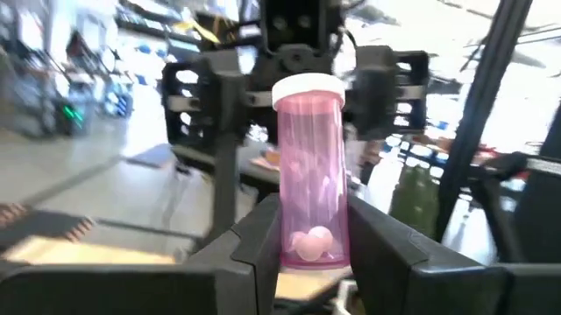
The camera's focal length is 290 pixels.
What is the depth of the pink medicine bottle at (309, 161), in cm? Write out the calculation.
True size ≈ 6.6 cm
Edge pixels: (307, 73), (312, 268)
Apparent size = sqrt((312 - 307)^2 + (268 - 73)^2) = 195 px
Distance from the camera = focal length * true size / apparent size = 290 * 6.6 / 195 = 9.8 cm
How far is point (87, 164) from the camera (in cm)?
321.4
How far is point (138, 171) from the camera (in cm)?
340.4
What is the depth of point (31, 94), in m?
3.59
